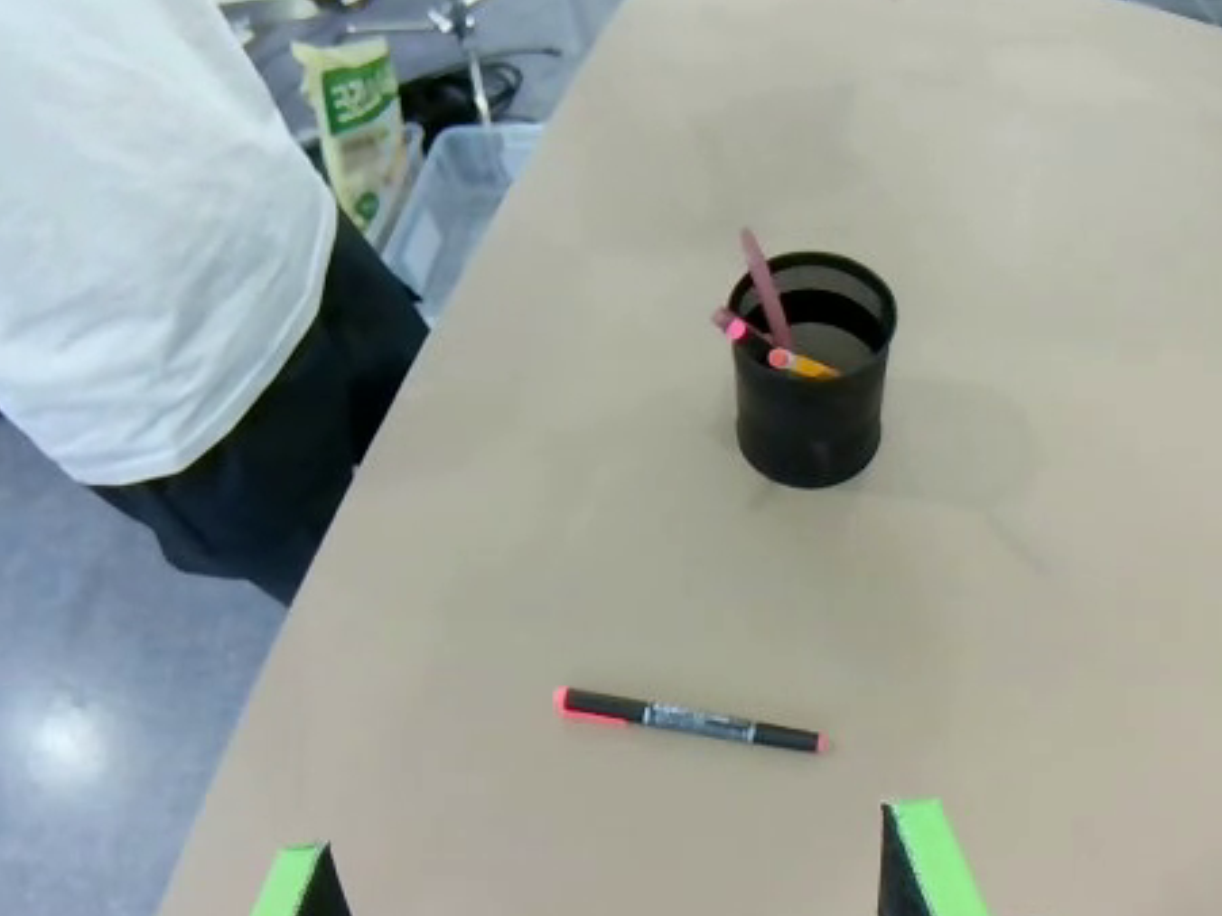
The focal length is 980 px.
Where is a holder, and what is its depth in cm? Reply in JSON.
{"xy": [814, 405], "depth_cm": 46.4}
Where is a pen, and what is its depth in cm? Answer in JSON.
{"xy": [684, 722], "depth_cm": 47.8}
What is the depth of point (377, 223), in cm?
180.5
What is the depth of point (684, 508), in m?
0.538
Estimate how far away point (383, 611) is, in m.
0.541
